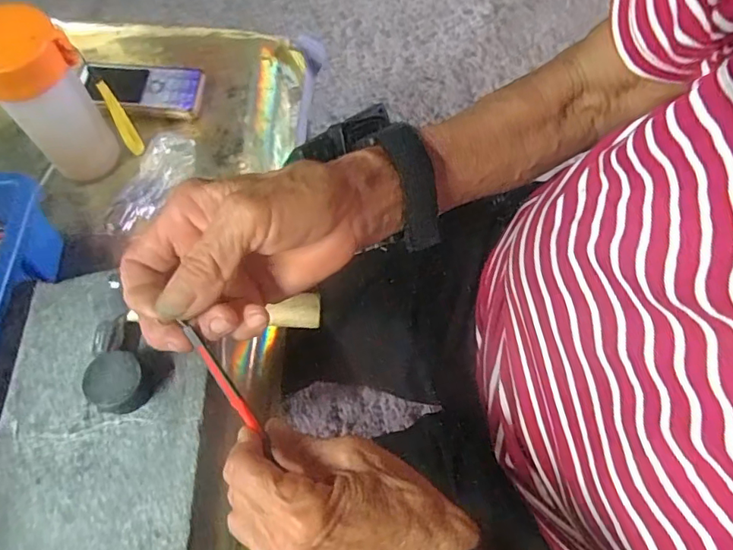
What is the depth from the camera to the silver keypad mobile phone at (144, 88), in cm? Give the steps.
Edge pixels: (85, 85), (204, 90)
Real size across the view ≈ 11.7 cm
Size in pixels = √((204 - 85)² + (90 - 85)²) = 119 px
Focal length ≈ 510 px
Distance = focal length × real size / size in pixels = 510 × 11.7 / 119 = 50.1 cm
